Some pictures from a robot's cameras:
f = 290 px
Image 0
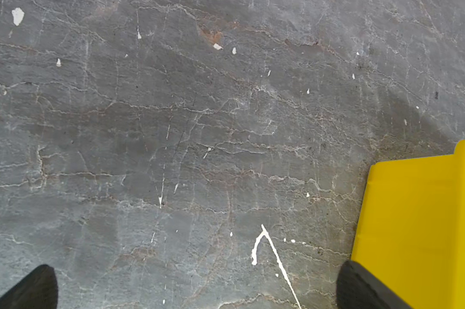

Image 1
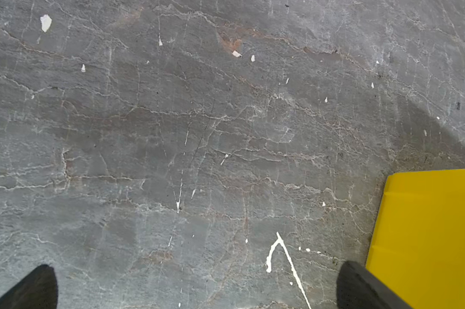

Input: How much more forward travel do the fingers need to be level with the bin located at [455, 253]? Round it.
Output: 2 in
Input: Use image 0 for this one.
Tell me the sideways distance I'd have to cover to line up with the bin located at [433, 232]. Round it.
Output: 6 in right
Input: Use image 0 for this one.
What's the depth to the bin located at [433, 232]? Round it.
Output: 7 in
